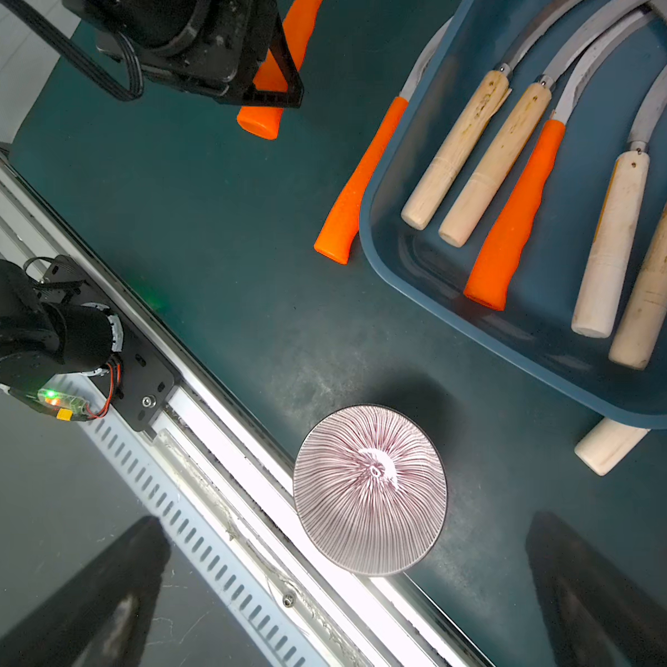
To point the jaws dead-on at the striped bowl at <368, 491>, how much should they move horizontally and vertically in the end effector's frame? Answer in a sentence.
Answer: The gripper should go 2.6 centimetres to the right and 16.1 centimetres down.
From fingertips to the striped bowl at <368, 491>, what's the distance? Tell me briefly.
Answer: 22.6 centimetres from the fingertips.
